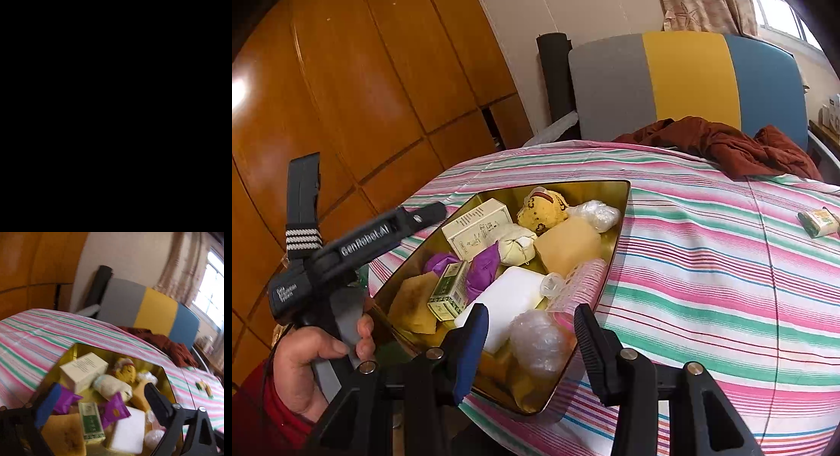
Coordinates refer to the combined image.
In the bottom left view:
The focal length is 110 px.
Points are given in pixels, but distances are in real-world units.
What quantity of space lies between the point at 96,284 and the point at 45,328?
88.0 centimetres

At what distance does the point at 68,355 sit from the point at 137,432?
0.759 ft

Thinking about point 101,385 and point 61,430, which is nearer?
point 61,430

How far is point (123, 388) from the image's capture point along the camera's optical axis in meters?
0.200

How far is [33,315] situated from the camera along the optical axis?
0.469 m

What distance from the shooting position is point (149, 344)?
520mm

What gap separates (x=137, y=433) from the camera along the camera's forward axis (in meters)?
0.126

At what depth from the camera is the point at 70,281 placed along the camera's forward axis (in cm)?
108.3

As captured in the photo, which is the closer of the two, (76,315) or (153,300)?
(76,315)

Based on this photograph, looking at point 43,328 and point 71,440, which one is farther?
point 43,328

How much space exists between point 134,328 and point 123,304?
0.358 m

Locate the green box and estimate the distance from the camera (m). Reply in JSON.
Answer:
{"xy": [92, 423], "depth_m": 0.125}

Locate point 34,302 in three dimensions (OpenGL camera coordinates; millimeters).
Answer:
(-646, 377, -671)

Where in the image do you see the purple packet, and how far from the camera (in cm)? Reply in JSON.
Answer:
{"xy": [114, 409], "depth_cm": 15.0}

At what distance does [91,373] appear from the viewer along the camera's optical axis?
0.660ft

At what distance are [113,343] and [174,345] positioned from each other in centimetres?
32.4

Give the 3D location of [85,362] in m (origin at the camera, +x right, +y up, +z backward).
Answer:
(-0.057, -0.040, -0.221)

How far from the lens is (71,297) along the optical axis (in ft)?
4.261

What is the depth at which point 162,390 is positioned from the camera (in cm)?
24.7
